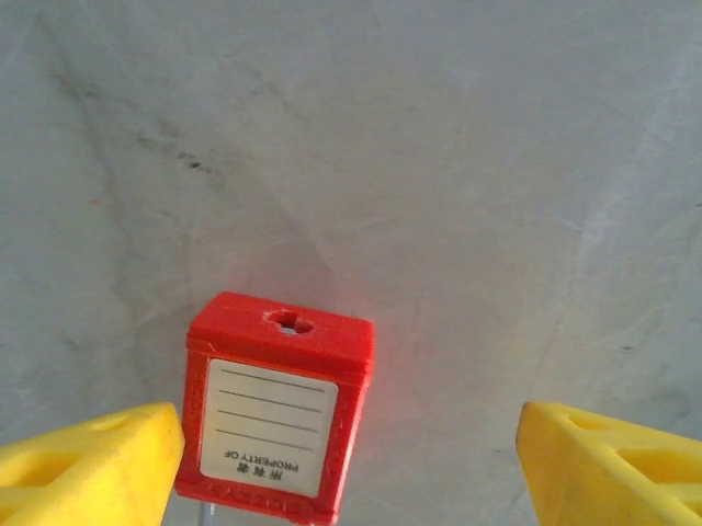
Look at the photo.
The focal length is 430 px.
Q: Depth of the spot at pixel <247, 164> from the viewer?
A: 9.7cm
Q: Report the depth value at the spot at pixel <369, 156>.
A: 9.6cm
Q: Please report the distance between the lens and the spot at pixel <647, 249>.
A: 10.0cm
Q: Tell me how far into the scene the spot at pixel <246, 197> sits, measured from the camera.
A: 9.9cm
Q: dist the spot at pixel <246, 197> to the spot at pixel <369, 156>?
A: 3.0cm
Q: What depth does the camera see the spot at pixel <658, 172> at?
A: 9.5cm
